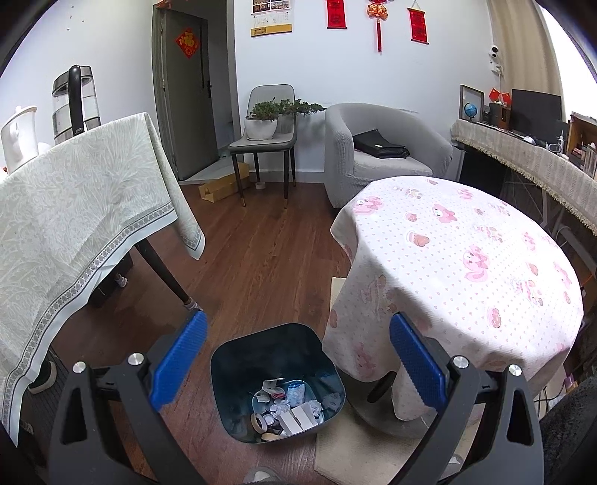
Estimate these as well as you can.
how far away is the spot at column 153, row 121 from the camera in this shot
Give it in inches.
About 63.6 inches.

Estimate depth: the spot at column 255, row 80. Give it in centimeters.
About 141.0 centimeters.

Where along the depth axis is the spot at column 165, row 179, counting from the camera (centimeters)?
About 48.5 centimeters.

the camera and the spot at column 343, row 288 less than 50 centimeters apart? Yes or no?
Yes.

